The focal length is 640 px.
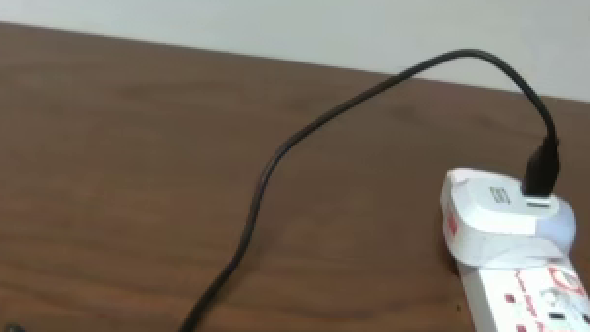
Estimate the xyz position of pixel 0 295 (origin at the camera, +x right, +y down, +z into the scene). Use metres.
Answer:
(-0.147, 0.065, 0.331)

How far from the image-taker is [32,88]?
1.724ft

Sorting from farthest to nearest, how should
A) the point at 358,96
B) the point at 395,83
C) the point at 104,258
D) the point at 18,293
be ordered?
the point at 395,83
the point at 358,96
the point at 104,258
the point at 18,293

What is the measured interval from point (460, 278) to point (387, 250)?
4.6 centimetres

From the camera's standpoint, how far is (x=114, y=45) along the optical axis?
24.27 inches

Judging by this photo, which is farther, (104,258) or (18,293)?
(104,258)

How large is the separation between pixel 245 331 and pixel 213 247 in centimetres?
6.8

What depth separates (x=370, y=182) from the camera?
453 mm

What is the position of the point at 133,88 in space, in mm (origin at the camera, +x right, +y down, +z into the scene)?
(-133, -64, 543)

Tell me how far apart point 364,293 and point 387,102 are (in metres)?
0.255

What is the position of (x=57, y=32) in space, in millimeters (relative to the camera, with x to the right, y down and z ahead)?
(-226, -129, 629)

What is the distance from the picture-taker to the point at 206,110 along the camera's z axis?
52.0 centimetres

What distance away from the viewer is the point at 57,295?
33.3cm

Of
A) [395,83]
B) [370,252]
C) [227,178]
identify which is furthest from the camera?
[395,83]

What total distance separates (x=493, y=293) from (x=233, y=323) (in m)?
0.136

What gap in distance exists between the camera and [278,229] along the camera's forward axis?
15.62 inches

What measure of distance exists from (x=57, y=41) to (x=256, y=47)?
0.607 feet

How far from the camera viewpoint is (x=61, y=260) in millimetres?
357

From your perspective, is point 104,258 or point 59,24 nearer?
point 104,258

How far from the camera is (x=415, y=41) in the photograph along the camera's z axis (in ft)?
1.988

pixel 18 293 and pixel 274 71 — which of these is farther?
pixel 274 71

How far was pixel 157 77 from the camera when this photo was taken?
566 mm

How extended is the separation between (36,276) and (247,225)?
0.389 ft
